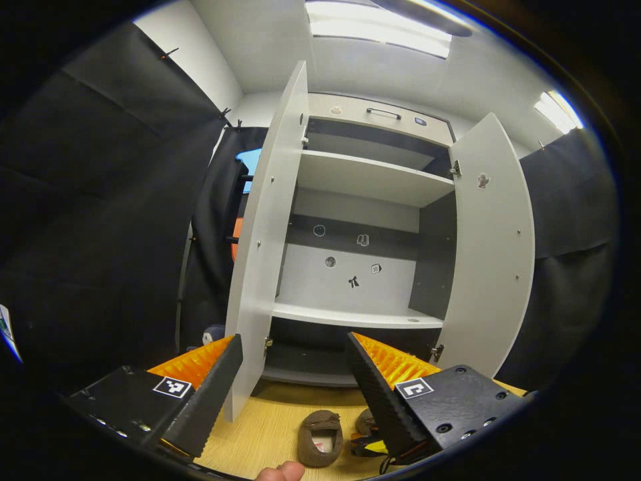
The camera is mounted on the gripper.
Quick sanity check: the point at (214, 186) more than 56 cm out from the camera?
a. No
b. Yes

b

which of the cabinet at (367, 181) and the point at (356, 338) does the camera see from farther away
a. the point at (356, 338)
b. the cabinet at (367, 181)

b

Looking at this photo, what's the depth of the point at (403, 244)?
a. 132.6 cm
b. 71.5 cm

b

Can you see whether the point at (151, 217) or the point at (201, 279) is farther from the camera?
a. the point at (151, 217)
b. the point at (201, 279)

b

